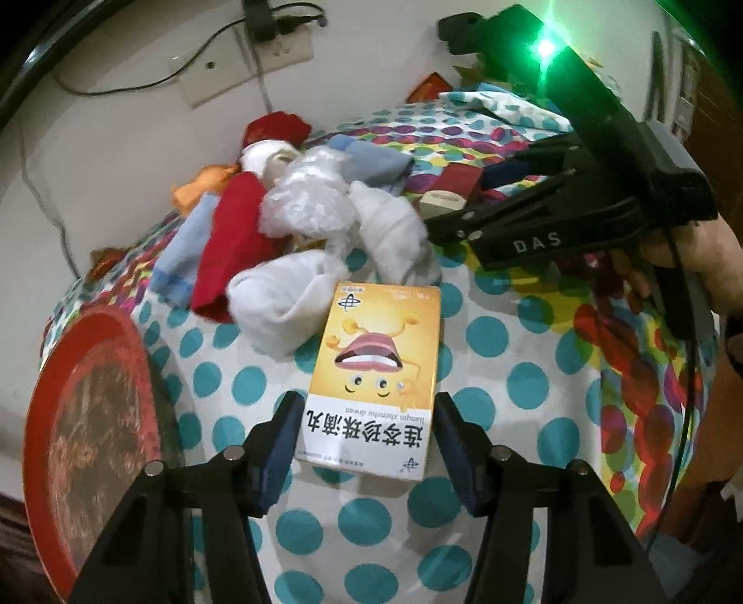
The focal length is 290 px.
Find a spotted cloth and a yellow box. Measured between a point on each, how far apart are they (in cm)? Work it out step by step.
Spotted cloth: at (563, 365), depth ≈ 12.2 cm
Yellow box: at (370, 399), depth ≈ 11.0 cm
Difference in the image plane ≈ 10.1 cm
Depth difference = 12.2 - 11.0 = 1.2 cm
Straight-line distance = sqrt(difference in the image plane^2 + depth difference^2) = sqrt(10.1^2 + 1.2^2) = 10.2 cm
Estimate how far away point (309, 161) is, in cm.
15.0
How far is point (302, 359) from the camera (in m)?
0.157
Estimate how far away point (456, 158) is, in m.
0.240
